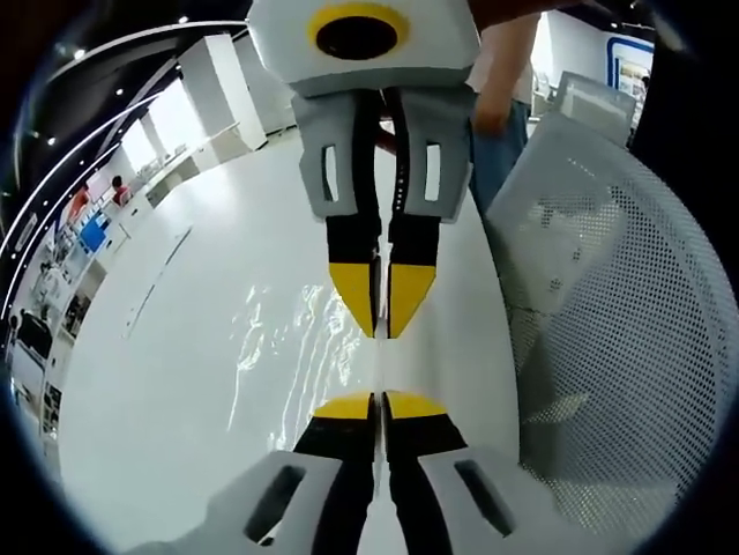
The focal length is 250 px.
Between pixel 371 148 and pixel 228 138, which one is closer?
pixel 371 148

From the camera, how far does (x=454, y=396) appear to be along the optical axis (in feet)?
0.542

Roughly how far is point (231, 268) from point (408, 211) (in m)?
0.301

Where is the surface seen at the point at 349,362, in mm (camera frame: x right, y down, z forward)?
(-23, 71, 199)

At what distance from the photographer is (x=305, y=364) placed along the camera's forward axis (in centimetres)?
20.4

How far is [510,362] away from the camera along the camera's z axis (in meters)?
0.170

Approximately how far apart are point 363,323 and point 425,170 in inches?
3.65

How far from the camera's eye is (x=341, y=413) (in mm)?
86

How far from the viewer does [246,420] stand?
0.173m

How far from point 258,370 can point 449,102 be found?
25.3cm

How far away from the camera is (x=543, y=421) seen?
13.6 centimetres

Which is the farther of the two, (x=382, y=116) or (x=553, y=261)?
(x=553, y=261)

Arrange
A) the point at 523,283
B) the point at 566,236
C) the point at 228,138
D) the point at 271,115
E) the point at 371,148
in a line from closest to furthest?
the point at 371,148, the point at 566,236, the point at 523,283, the point at 228,138, the point at 271,115

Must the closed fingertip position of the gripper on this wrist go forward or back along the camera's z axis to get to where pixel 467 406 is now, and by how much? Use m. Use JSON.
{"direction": "forward", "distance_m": 0.033}

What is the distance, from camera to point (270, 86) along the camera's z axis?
2.907 meters

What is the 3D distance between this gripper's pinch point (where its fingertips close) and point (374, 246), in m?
0.068

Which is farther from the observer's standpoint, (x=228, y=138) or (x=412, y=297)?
(x=228, y=138)

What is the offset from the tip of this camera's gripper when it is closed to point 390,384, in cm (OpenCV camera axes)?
(1.4, 3.3, 5.7)

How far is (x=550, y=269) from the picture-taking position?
0.185 meters

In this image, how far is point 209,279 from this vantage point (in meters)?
0.310

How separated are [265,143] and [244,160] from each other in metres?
3.407

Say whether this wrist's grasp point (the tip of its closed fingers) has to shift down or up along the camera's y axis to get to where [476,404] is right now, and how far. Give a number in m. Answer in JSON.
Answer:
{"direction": "down", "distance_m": 0.044}

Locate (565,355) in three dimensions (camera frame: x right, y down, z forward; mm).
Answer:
(153, 62, 148)

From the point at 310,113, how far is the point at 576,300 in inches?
8.87

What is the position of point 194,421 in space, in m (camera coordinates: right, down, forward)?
(-0.192, 0.151, 0.172)

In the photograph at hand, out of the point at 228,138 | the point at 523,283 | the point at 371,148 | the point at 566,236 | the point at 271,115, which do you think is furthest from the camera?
the point at 271,115

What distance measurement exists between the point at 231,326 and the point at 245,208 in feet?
0.946
